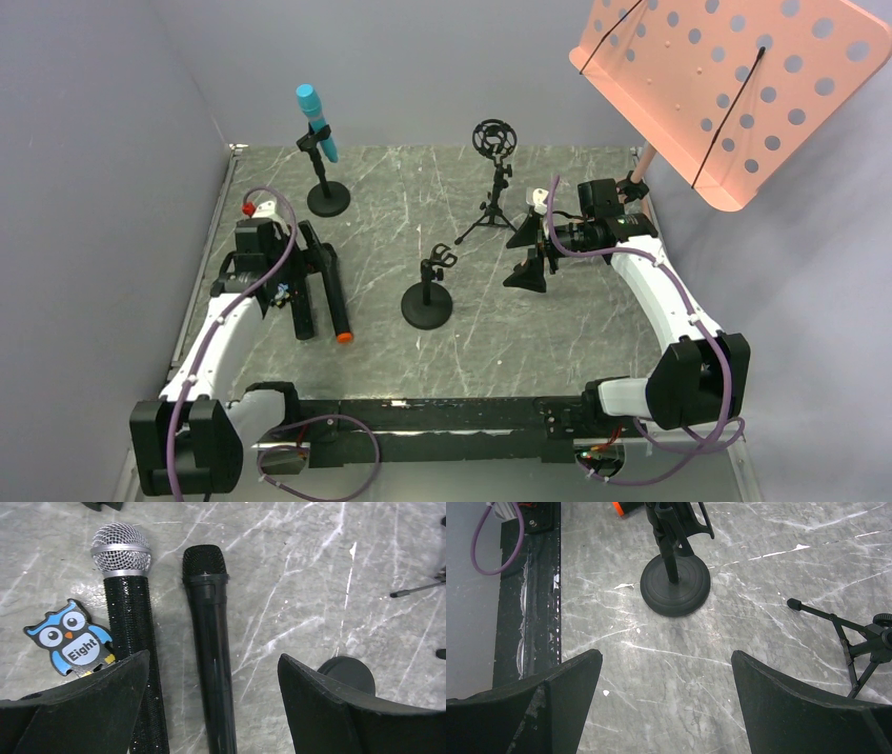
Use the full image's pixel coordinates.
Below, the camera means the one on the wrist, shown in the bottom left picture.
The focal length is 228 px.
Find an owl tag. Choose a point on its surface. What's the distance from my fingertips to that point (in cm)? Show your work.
Where the fingertips would meet: pixel (212, 656), depth ≈ 14.9 cm
Owl tag: pixel (68, 641), depth ≈ 20.5 cm
Forward = object depth − fingertip depth = 20.5 − 14.9 = 5.6 cm
Right of the fingertips ≈ -13.4 cm
Down from the fingertips ≈ -0.7 cm
Straight-line distance = √(forward² + right² + down²) = √(5.6² + (-13.4)² + (-0.7)²) = 14.5 cm
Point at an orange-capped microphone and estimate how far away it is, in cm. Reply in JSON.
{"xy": [207, 612], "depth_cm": 22.4}
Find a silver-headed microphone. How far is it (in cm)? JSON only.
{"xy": [128, 606], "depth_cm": 19.9}
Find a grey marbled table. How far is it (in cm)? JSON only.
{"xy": [326, 581], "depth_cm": 31.6}
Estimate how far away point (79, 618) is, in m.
0.206
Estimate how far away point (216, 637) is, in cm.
23.0
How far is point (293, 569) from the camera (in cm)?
29.7
